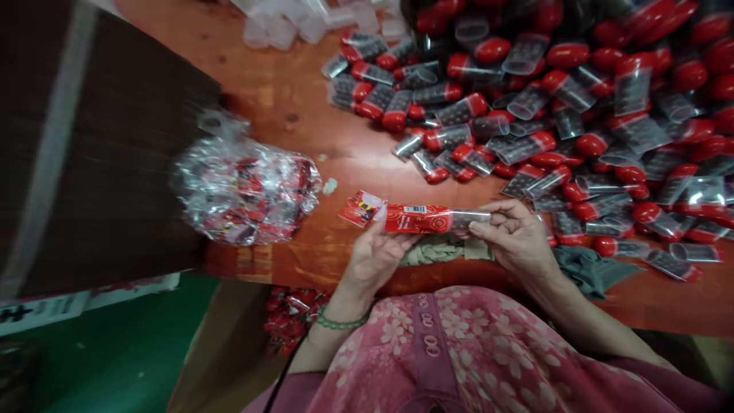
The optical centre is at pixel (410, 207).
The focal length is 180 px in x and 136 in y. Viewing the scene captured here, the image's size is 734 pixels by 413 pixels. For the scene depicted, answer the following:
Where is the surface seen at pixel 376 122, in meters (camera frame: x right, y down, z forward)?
(-0.057, -0.191, 0.311)

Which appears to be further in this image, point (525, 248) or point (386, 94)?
point (386, 94)

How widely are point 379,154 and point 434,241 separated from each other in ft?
0.69

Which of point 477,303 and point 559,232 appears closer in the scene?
point 477,303

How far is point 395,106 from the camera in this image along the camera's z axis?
0.28 meters

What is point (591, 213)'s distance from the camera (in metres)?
0.27

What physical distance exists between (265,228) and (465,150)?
0.37 m

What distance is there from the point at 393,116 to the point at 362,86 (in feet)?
0.30

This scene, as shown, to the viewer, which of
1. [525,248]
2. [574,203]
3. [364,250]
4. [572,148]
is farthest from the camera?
[574,203]

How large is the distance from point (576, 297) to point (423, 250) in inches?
7.24

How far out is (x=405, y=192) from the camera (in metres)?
0.31

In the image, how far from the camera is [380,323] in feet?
0.75

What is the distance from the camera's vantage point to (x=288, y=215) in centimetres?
30.6

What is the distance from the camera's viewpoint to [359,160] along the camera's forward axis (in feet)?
1.04

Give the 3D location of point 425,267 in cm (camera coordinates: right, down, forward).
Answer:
(2.6, 13.0, 30.4)

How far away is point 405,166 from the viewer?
0.31 metres

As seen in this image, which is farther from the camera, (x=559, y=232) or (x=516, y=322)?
(x=559, y=232)

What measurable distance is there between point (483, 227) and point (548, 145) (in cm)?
18.2

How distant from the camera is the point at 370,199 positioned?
31.3 centimetres

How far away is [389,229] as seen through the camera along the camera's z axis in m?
0.20

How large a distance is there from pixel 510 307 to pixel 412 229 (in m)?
0.17

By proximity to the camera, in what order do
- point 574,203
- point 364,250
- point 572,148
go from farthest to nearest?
point 574,203, point 572,148, point 364,250

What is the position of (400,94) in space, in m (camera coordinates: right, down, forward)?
(-0.013, -0.229, 0.280)
